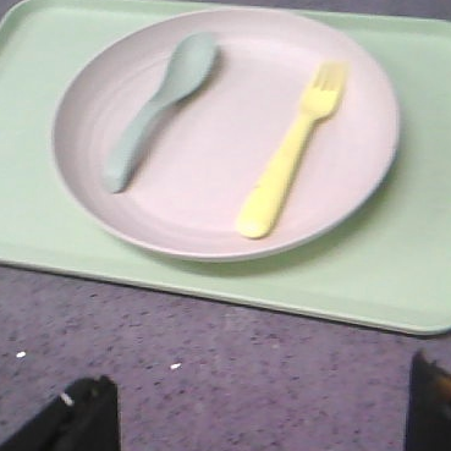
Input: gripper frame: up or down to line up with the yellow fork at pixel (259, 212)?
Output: down
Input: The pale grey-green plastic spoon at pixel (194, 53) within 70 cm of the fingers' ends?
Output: yes
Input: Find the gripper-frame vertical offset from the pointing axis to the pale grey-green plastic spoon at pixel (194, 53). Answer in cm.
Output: 5.2 cm up
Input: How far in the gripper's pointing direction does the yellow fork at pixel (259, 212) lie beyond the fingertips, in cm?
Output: around 25.4 cm
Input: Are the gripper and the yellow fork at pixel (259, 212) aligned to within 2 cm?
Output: no
